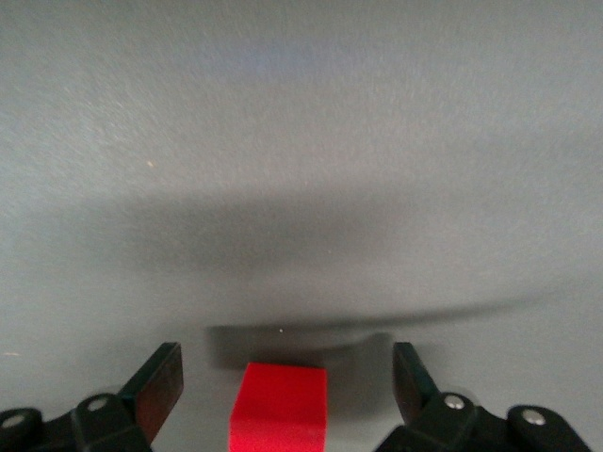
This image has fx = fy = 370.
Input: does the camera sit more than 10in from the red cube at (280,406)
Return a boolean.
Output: false
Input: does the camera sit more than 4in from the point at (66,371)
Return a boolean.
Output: true
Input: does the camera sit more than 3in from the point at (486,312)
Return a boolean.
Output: true
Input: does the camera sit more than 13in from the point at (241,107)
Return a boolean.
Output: false
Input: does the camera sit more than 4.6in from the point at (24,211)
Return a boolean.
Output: true
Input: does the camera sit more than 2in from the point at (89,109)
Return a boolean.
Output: true
